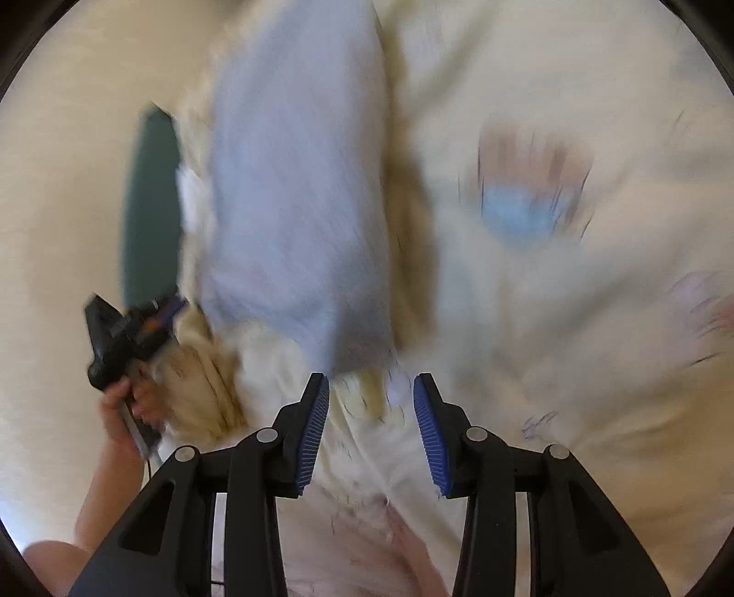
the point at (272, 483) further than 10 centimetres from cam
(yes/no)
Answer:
no
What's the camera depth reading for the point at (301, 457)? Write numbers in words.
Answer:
seven centimetres
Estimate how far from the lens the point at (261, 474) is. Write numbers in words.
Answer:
six centimetres
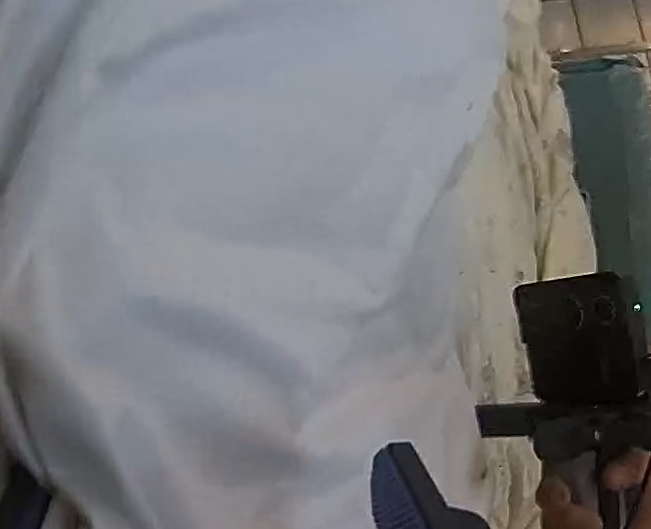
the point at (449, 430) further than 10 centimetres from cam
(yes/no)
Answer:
yes
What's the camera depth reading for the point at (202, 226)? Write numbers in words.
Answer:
thirteen centimetres
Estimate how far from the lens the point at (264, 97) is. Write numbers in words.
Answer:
fifteen centimetres
